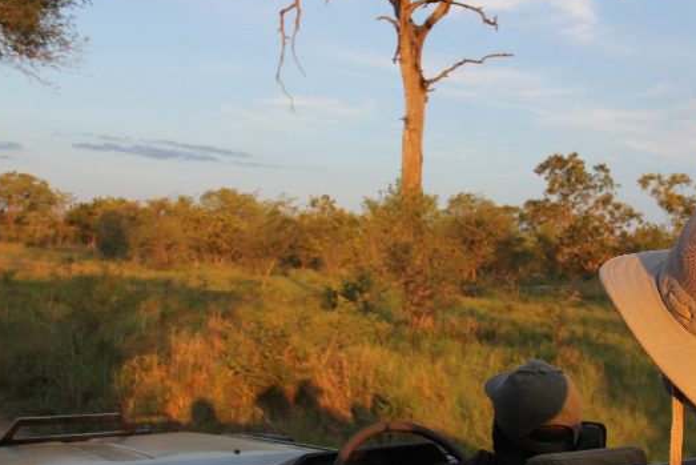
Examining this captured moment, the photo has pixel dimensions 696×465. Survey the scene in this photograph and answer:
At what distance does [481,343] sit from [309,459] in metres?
7.91

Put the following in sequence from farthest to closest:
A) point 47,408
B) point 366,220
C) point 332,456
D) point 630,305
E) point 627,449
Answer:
1. point 366,220
2. point 47,408
3. point 332,456
4. point 627,449
5. point 630,305

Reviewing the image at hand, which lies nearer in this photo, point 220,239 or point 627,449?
point 627,449

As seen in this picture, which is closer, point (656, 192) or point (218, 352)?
point (218, 352)

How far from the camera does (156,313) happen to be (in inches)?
478

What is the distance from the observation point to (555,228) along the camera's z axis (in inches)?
809

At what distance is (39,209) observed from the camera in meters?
31.1

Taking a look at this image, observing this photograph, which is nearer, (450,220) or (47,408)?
(47,408)

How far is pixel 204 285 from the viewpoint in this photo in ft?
54.5

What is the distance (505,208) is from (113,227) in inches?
553

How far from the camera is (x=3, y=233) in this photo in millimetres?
28935

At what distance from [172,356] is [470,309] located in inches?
227

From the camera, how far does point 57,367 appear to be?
913 centimetres

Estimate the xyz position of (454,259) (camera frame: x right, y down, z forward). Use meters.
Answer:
(1.63, 0.41, 12.16)

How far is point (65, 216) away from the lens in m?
31.4

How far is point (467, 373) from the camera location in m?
8.65

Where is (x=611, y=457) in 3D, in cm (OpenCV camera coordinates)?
(78, 66, 231)

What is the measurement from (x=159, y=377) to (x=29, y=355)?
2041 millimetres

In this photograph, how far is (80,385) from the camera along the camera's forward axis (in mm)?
8443

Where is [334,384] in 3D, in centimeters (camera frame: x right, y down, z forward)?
(-11, 153, 827)

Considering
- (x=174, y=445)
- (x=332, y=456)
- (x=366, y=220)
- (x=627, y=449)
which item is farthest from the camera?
(x=366, y=220)

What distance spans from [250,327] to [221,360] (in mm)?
823

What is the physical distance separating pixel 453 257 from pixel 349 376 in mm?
4279
